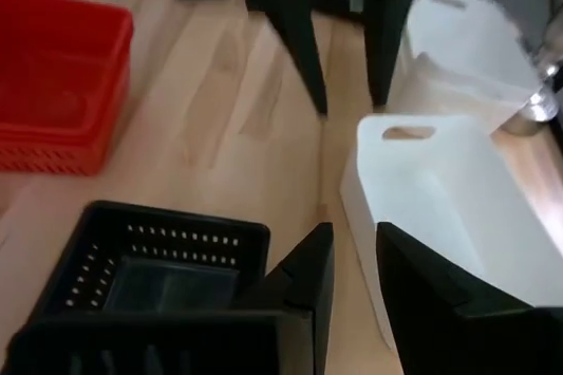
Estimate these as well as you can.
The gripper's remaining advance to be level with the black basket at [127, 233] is 10 cm.
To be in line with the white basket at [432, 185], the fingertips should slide 10 cm right.
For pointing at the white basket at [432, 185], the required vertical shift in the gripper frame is down.
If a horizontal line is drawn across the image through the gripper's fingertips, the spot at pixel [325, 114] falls above it.
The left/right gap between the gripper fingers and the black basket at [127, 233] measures 14 cm left.
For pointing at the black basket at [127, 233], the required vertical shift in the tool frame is down.
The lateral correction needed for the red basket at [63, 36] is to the left.
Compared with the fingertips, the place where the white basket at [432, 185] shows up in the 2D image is higher.
